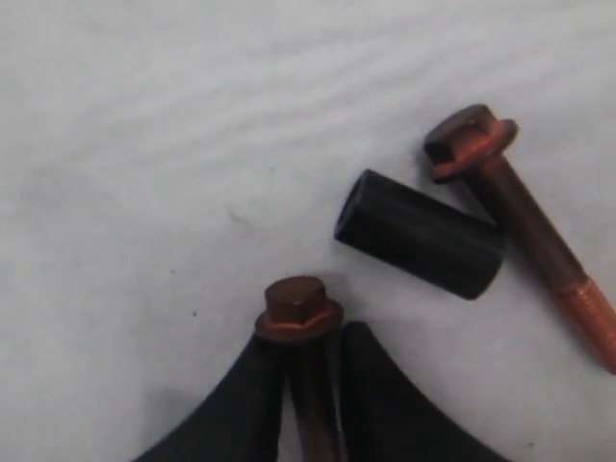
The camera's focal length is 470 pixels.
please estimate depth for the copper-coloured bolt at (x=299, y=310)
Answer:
Depth: 3.9 in.
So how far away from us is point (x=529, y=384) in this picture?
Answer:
4.6 in from the camera.
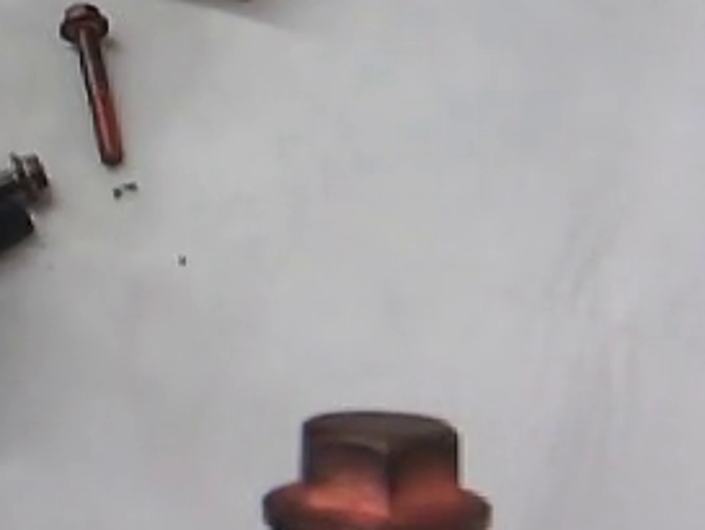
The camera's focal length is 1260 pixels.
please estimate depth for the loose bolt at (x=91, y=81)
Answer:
Depth: 20.4 in.
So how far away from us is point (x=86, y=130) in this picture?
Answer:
20.4 in from the camera.
